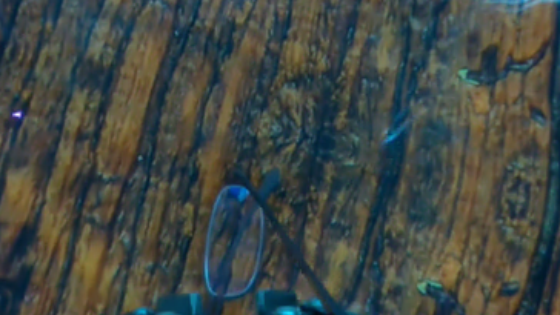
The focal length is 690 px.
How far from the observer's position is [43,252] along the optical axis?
30.2cm

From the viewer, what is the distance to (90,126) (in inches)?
12.32

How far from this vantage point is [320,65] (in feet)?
1.111

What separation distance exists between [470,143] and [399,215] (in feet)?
0.169

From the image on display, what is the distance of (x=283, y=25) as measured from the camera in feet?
1.108

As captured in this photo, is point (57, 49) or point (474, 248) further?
point (474, 248)

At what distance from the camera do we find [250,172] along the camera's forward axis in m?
0.324

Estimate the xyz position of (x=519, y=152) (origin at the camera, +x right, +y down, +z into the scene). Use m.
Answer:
(0.117, -0.003, 0.352)

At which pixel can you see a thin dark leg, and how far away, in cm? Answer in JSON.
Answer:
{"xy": [296, 255], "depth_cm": 32.1}

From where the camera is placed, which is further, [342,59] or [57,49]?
[342,59]

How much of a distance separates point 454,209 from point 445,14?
9.8 centimetres

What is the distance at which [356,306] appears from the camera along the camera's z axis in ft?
1.067

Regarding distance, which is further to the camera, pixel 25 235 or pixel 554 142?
pixel 554 142

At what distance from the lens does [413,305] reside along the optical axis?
13.00 inches

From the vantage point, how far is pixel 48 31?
315mm

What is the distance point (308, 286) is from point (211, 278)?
4.5cm

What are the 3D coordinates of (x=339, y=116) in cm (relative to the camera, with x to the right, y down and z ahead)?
(2.9, -2.0, 33.7)

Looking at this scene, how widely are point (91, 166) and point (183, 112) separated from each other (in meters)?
0.049

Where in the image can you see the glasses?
[236,243]
